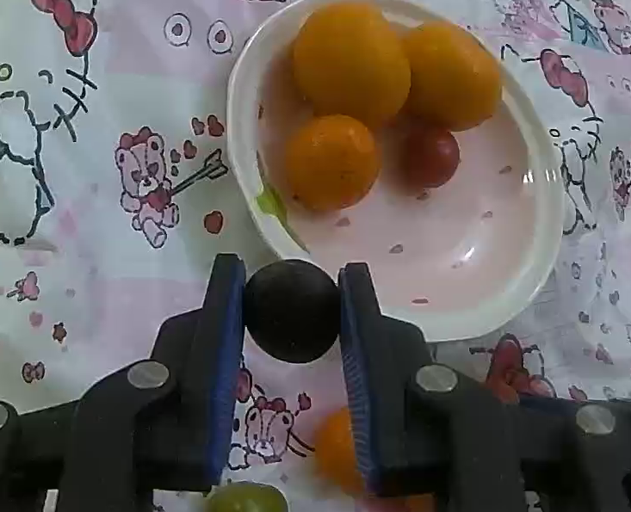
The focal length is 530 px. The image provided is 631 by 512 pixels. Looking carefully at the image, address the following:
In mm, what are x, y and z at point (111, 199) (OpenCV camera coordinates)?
(-86, -22, 212)

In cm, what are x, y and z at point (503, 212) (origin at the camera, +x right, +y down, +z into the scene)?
(10.9, -2.2, 29.6)

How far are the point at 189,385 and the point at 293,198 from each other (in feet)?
0.56

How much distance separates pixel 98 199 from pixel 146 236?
26mm

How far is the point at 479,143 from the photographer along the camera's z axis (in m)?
0.30

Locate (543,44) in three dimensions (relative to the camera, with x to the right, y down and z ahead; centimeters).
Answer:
(16.8, -14.5, 33.6)

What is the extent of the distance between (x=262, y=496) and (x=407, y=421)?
0.468 feet

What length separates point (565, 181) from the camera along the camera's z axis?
31.5 centimetres

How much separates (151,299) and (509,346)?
0.620 ft

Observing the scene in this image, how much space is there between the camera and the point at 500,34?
0.33 m

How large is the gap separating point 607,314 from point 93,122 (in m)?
0.31

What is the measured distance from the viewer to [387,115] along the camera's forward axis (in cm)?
24.9

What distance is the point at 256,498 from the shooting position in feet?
0.64

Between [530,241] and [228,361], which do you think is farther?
[530,241]

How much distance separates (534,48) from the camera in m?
0.33

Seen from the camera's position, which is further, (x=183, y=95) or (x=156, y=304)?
(x=183, y=95)

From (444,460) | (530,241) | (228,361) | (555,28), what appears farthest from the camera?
(555,28)

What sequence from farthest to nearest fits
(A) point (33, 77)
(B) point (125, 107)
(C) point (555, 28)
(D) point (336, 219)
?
(C) point (555, 28) > (D) point (336, 219) > (B) point (125, 107) > (A) point (33, 77)

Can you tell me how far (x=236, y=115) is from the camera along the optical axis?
0.23 metres

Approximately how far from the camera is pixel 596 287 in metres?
0.31

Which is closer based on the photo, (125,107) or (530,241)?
(125,107)

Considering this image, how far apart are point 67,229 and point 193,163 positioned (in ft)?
0.22

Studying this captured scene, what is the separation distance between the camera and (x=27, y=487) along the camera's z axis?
6.8cm
